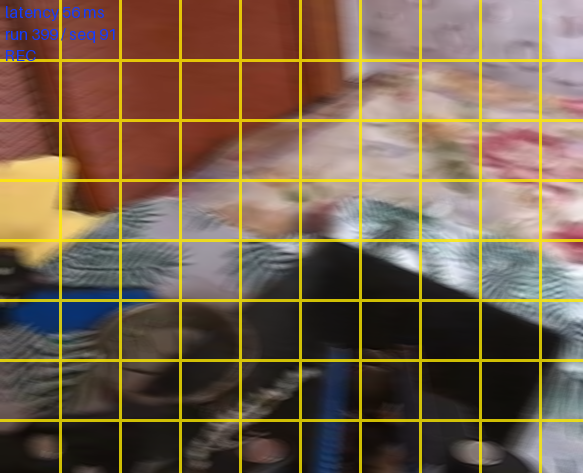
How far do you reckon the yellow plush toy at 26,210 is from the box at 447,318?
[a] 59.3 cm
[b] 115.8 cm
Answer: a
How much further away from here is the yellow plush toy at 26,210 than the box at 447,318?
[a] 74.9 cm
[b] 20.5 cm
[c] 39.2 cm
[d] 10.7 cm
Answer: c
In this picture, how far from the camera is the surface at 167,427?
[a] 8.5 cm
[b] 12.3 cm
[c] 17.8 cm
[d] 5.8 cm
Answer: b
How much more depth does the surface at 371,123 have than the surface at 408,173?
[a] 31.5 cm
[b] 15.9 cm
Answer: b
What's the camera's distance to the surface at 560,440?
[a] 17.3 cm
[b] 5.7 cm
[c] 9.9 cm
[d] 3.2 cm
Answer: a
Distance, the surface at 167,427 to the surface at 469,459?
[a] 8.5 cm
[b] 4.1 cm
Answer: a
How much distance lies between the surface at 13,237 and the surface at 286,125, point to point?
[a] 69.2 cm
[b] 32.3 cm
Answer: a
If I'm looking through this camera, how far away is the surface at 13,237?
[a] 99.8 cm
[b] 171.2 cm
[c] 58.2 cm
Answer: c
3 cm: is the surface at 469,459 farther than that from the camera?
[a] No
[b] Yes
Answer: b
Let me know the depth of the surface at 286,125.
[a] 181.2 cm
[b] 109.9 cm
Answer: b
